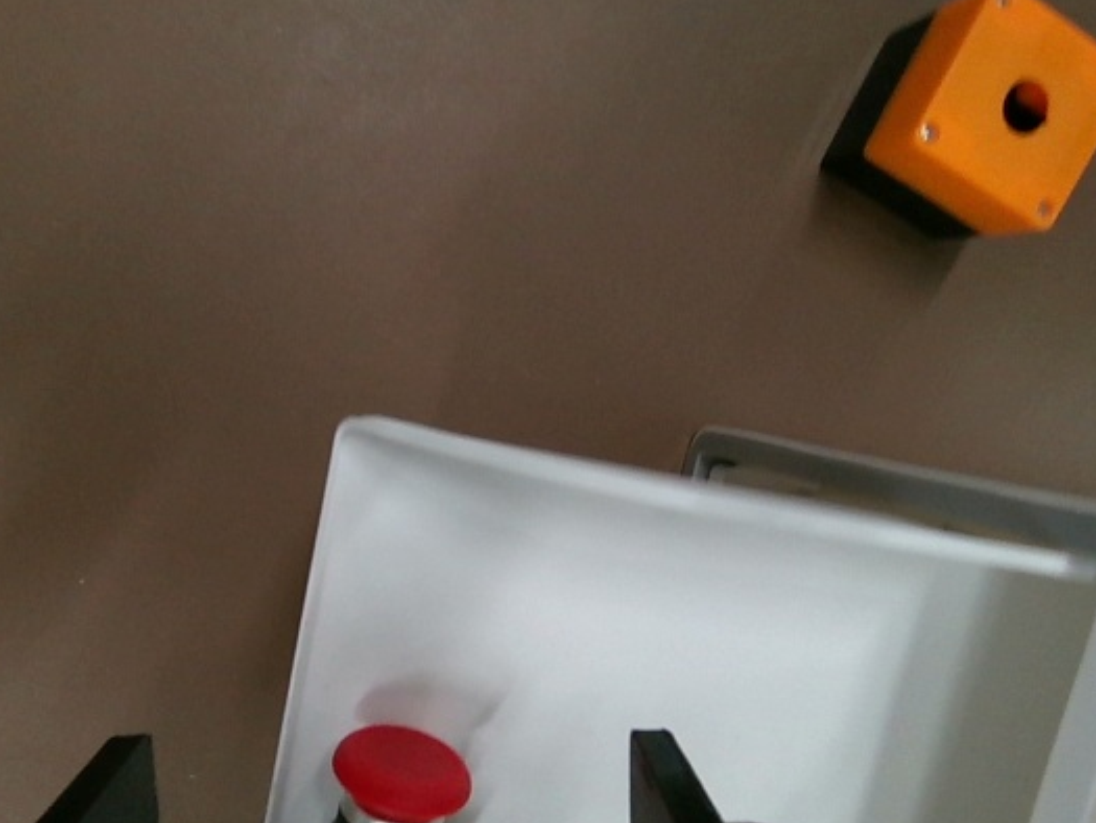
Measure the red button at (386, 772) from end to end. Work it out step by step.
Physical size ≈ 3.7 cm
Endpoints: (332, 761), (471, 789)
Apparent size = √((471 - 332)² + (789 - 761)²) = 142 px
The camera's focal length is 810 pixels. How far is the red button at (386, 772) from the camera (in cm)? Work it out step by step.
Distance from the camera = focal length · physical size / apparent size = 810 · 3.7 / 142 = 21.1 cm
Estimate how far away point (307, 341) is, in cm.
36.4
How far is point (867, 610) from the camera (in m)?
0.243
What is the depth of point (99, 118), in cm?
33.5
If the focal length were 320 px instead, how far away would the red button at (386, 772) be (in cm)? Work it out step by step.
Distance from the camera = focal length · physical size / apparent size = 320 · 3.7 / 142 = 8.3 cm
